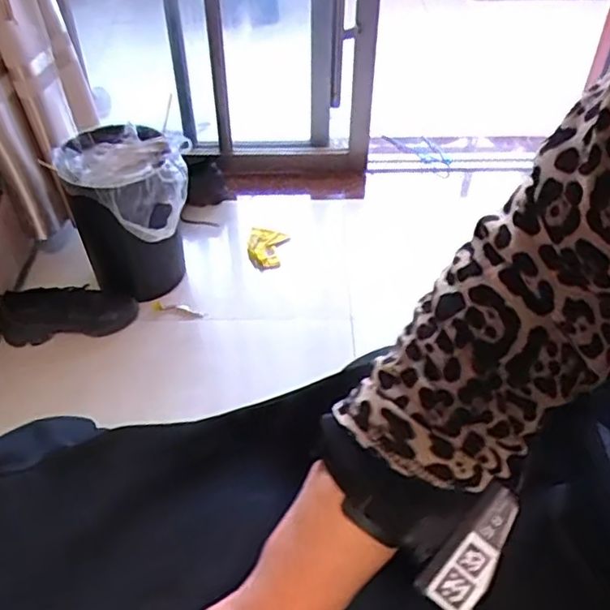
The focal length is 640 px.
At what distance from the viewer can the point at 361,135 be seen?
5.539 ft

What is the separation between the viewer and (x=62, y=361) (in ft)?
4.130

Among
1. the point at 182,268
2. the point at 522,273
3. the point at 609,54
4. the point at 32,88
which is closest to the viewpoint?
the point at 522,273

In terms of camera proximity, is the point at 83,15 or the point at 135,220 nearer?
the point at 135,220

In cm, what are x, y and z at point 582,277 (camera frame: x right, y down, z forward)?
(12.2, -1.2, 28.3)

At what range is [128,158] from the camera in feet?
3.881

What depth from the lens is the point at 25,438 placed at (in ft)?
1.724

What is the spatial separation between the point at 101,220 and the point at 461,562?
1.022 m

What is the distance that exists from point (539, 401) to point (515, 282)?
5.9cm

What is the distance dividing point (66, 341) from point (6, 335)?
0.107 metres

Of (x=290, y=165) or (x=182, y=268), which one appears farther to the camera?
(x=290, y=165)

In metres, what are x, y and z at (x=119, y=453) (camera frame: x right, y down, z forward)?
(-0.138, 0.111, 0.481)

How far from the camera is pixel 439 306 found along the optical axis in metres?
0.318

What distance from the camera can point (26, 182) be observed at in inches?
49.42

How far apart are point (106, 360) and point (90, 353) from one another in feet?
0.116

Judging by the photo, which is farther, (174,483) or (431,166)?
(431,166)

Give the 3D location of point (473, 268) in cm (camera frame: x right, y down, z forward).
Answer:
(8.0, -1.7, 30.8)

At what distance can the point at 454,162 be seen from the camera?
1.809 m

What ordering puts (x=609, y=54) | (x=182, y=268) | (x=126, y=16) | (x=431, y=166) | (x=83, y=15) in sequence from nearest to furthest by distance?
1. (x=182, y=268)
2. (x=609, y=54)
3. (x=431, y=166)
4. (x=83, y=15)
5. (x=126, y=16)

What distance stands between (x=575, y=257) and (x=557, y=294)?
0.062 ft

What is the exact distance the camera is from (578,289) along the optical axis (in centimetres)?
28.8

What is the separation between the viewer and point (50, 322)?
1.244m

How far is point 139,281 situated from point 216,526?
3.036 ft
